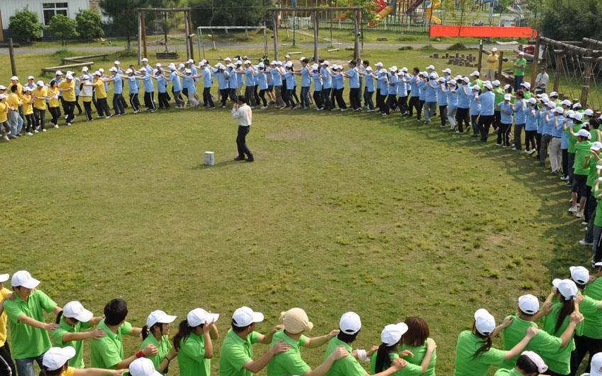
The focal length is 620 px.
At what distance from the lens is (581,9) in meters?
34.2

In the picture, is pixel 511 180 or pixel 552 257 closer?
pixel 552 257

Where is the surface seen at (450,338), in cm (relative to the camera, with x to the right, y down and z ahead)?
(211, 213, 864)

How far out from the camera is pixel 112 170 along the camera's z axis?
1620 centimetres

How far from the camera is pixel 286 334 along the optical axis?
19.9ft

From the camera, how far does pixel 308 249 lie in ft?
37.8

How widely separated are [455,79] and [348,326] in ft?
52.0

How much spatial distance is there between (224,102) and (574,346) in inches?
717

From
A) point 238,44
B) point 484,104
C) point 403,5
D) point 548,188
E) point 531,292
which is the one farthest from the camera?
point 403,5

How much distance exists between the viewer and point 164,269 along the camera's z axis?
35.6 ft

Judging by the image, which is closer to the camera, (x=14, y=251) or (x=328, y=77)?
(x=14, y=251)

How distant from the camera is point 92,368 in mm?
6076

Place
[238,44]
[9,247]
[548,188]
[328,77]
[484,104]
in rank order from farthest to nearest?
[238,44] > [328,77] > [484,104] > [548,188] > [9,247]

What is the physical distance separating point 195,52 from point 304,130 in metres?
20.8

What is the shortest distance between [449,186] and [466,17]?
2194 inches

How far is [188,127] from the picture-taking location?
20543 millimetres

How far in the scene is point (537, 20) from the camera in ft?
131

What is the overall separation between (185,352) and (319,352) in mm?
2770

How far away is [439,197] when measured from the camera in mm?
14023

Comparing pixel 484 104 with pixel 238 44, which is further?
pixel 238 44

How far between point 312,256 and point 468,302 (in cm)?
296

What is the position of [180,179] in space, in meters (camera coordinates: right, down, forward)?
(-3.02, -0.21, 15.47)

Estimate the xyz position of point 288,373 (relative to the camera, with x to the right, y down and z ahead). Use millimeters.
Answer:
(-123, 1799, 5920)
